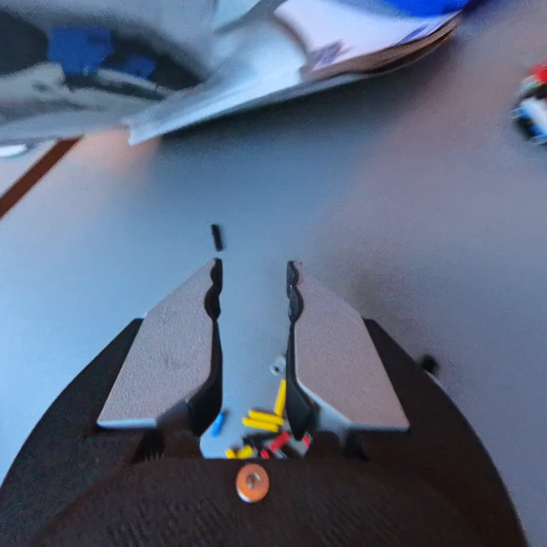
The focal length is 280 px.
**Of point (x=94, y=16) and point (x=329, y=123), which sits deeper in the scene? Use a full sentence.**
Measured from the camera, the farther of point (x=94, y=16) and point (x=329, y=123) is point (x=329, y=123).

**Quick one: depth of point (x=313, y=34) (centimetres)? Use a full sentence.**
The depth of point (x=313, y=34) is 31.5 centimetres.

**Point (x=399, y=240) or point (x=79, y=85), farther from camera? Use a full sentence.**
Between point (x=399, y=240) and point (x=79, y=85), the object deeper in the scene is point (x=399, y=240).

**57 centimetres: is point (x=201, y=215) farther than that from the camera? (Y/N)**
N

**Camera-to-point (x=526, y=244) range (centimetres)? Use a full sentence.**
From the viewpoint of this photo, point (x=526, y=244) is 23.5 centimetres away.

